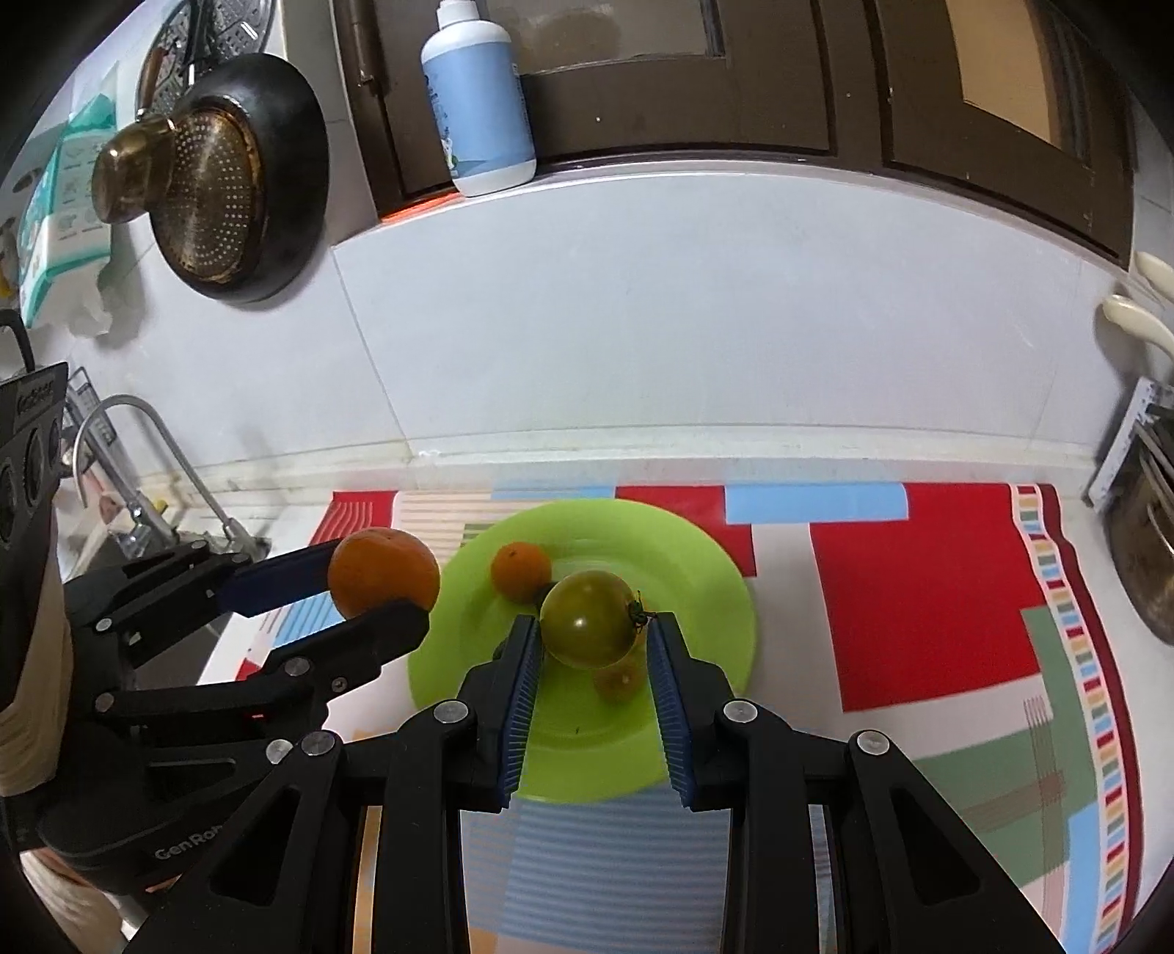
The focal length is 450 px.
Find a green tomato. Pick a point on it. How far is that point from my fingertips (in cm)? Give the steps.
Where the fingertips would meet: at (597, 628), depth ≈ 12.9 cm
Green tomato: at (588, 630), depth ≈ 11.1 cm
Ahead = object depth - fingertip depth = 11.1 - 12.9 = -1.8 cm
Right of the fingertips ≈ -0.2 cm
Down from the fingertips ≈ -0.5 cm
Total distance = √(ahead² + right² + down²) = √((-1.8)² + (-0.2)² + (-0.5)²) = 1.9 cm
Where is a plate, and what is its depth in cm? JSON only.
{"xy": [588, 750], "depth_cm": 21.8}
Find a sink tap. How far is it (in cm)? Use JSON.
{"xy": [234, 534], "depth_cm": 37.3}
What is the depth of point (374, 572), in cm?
13.1
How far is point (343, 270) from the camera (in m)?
0.27
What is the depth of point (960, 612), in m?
0.23
